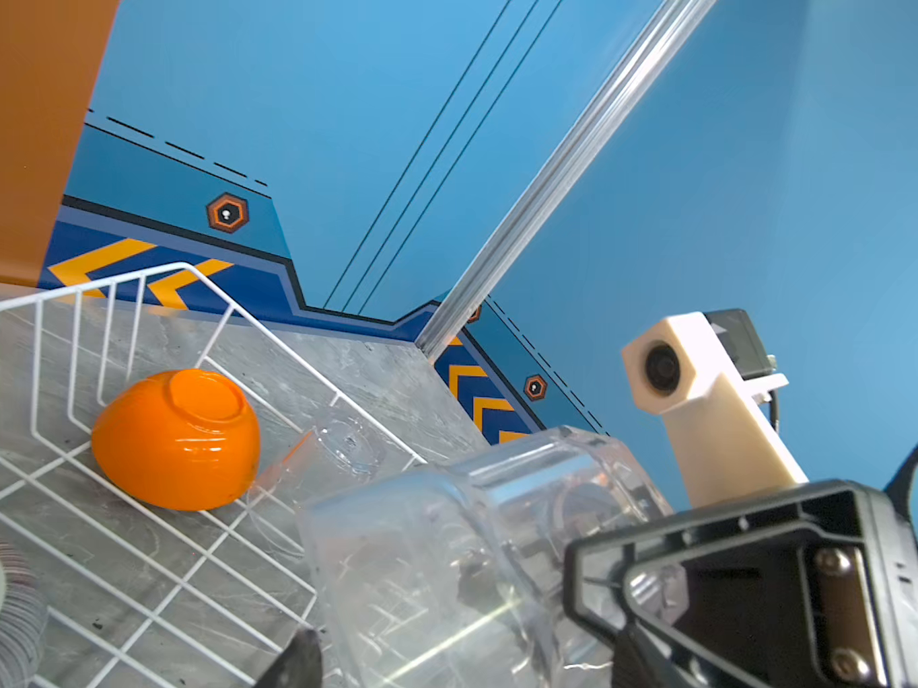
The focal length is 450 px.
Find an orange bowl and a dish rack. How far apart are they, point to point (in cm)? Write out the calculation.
Orange bowl: pixel (175, 435), depth ≈ 31.3 cm
Dish rack: pixel (180, 595), depth ≈ 31.6 cm
Gap across the image ≈ 10.5 cm
Depth gap = 31.6 − 31.3 = 0.3 cm
Straight-line distance = √(gap across the image² + depth gap²) = √(10.5² + 0.3²) = 10.5 cm
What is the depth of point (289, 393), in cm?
53.7
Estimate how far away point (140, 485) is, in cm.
30.5
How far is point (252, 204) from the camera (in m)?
0.509
